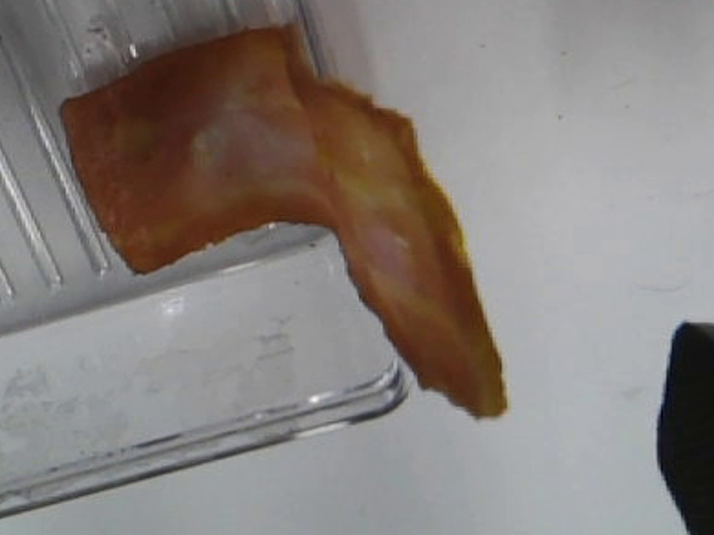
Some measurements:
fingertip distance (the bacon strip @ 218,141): 75 mm
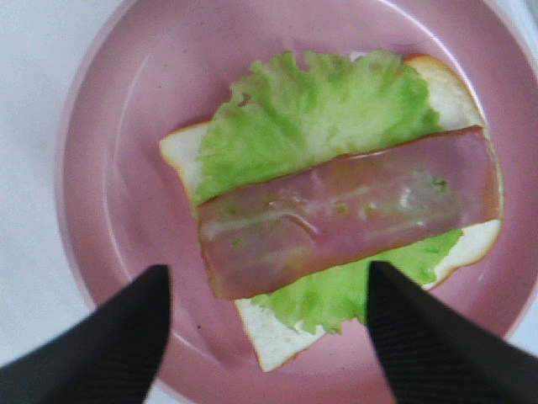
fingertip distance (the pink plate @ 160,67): 106 mm
